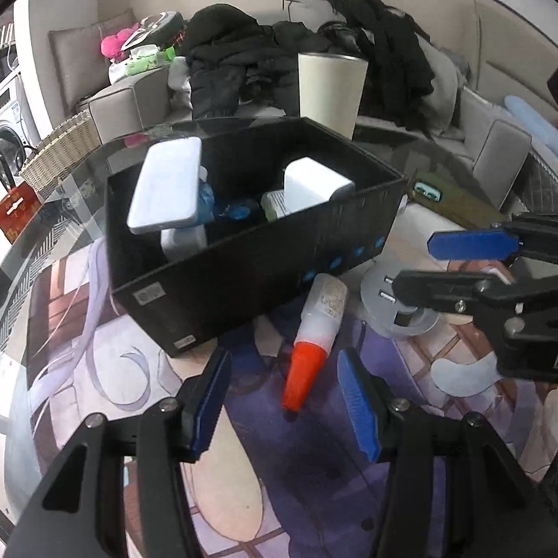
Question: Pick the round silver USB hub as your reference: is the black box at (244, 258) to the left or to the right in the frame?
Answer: left

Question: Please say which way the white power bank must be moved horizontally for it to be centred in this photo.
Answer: right

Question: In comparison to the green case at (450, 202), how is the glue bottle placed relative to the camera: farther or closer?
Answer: closer

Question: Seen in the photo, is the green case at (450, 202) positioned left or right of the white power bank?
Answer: right

